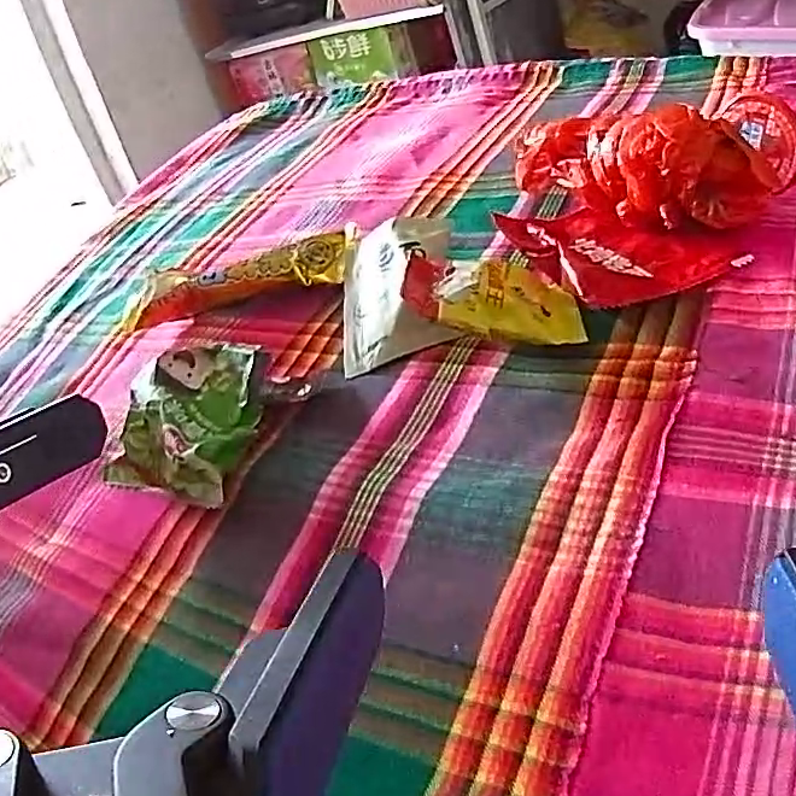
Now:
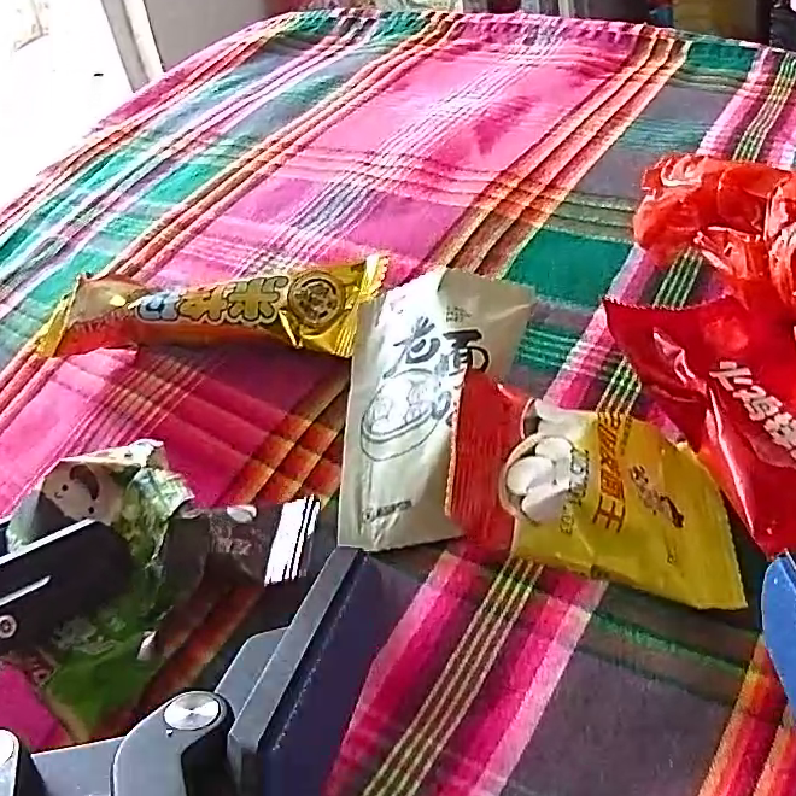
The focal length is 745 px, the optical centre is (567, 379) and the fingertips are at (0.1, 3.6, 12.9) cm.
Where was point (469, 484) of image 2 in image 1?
[413, 292]
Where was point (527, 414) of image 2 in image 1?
[447, 268]
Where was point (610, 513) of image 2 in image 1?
[494, 296]
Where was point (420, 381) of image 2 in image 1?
[386, 275]
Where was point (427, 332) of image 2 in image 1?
[387, 250]
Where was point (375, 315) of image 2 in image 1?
[356, 254]
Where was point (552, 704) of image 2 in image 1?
[477, 414]
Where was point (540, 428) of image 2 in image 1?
[455, 271]
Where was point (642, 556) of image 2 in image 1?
[517, 319]
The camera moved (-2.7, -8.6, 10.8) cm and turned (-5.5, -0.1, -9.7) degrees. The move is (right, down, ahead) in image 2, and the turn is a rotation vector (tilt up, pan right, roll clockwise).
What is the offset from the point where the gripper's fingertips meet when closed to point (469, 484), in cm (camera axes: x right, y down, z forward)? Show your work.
Match in image 1: (413, 292)
Lens distortion: small
Corrected for the turn = (413, 292) rotated by (5.5, 0.1, 9.7) degrees = (435, 194)
Shift in y = 194 - 484 = -290 px
Pixels from centre = 194 - 379 = -185 px
Depth = (focal length * move down - pixels from centre * move ahead) / shift = (745 * (-8.6) - (-185) * 10.8) / (-290) = (-6407 - (-1998)) / (-290) = -4409 / (-290) = 15.2 cm
Right of the camera = (x - centre x) * depth / focal length = (469 - 567) * 15.2 / 745 = -2.0 cm
Down from the camera = (y - centre y) * depth / focal length = (484 - 379) * 15.2 / 745 = 2.1 cm
From the fingertips = (right, down, depth) - fingertips = (-2.0, 2.1, 15.2) - (0.1, 3.6, 12.9) = (-2.1, -1.5, 2.3) cm
Is that point where the fingertips would close? no
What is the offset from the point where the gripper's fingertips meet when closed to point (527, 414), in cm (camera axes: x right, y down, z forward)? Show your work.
Match in image 1: (447, 268)
Lens distortion: small
Corrected for the turn = (447, 268) rotated by (5.5, 0.1, 9.7) degrees = (473, 175)
Shift in y = 175 - 414 = -239 px
Pixels from centre = 175 - 379 = -204 px
Depth = (focal length * move down - pixels from centre * move ahead) / shift = (745 * (-8.6) - (-204) * 10.8) / (-239) = (-6407 - (-2203.2)) / (-239) = -4203.8 / (-239) = 17.6 cm
Right of the camera = (x - centre x) * depth / focal length = (527 - 567) * 17.6 / 745 = -0.9 cm
Down from the camera = (y - centre y) * depth / focal length = (414 - 379) * 17.6 / 745 = 0.8 cm
From the fingertips = (right, down, depth) - fingertips = (-0.9, 0.8, 17.6) - (0.1, 3.6, 12.9) = (-1.0, -2.8, 4.7) cm
Is that point where the fingertips would close? no
